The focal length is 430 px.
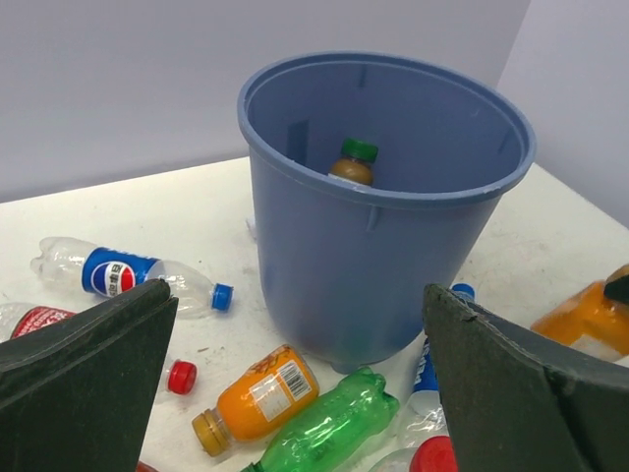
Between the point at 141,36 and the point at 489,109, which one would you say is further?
the point at 141,36

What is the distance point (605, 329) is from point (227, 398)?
1.091 feet

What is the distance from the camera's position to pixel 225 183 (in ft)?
2.32

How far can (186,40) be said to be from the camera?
60.1 centimetres

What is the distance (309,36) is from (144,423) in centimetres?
67.1

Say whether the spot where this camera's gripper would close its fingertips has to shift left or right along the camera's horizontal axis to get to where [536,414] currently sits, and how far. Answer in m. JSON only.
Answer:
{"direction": "right", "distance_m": 0.045}

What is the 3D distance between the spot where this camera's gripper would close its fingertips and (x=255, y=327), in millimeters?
379

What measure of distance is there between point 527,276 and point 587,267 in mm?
107

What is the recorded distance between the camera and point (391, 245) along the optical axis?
1.015 ft

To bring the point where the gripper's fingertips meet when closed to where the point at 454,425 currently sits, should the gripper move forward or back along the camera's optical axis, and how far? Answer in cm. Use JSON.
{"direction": "back", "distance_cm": 3.5}

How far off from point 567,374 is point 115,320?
0.10 metres

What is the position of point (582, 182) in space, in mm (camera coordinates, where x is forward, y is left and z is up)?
(825, -520, 104)

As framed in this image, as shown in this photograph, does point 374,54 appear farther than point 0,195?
No

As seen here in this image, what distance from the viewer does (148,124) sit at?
0.66 m

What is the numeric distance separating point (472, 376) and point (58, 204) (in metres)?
0.69

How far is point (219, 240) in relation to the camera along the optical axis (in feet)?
2.00

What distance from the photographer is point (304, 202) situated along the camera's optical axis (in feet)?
0.99

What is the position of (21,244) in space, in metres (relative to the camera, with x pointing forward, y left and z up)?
(0.572, 0.401, -0.011)

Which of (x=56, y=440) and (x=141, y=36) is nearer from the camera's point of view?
(x=56, y=440)

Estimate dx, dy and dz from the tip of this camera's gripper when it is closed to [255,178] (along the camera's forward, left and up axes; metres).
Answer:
(0.199, 0.042, 0.066)

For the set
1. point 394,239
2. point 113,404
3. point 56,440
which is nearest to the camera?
point 56,440

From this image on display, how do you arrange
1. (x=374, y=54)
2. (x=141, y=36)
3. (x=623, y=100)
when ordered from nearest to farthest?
(x=374, y=54) → (x=141, y=36) → (x=623, y=100)

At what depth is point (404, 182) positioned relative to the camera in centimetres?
49.9

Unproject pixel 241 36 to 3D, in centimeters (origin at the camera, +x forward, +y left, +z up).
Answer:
(63.3, 10.9, 29.6)

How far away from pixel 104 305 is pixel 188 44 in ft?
1.92

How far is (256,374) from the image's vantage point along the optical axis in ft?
1.32

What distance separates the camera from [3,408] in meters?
0.07
